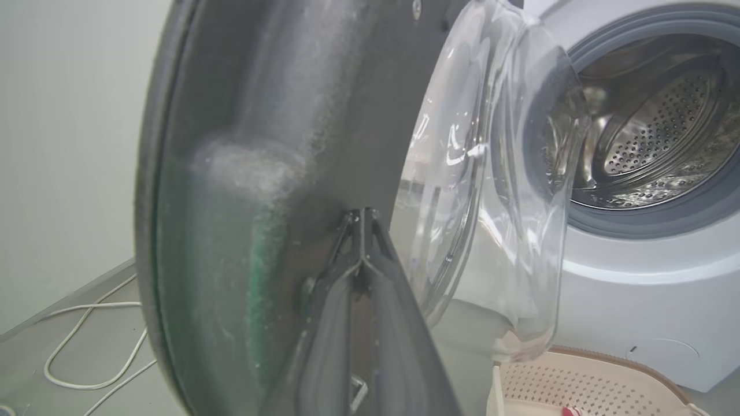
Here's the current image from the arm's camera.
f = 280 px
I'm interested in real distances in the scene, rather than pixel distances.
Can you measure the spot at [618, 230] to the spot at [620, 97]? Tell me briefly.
41.2 centimetres
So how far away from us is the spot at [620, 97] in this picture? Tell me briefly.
That's 66.8 centimetres.
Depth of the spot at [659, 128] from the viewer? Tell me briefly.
Its depth is about 64.9 centimetres.
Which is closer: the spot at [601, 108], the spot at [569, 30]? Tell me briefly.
I'd say the spot at [569, 30].
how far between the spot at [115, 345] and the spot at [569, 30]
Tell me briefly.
I'd say 107.3 centimetres.
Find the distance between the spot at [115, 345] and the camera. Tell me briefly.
I'd estimate 63.3 centimetres.
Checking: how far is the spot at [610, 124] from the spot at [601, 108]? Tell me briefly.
Straight line: 4.8 centimetres.
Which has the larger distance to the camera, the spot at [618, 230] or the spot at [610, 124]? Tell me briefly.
I think the spot at [610, 124].
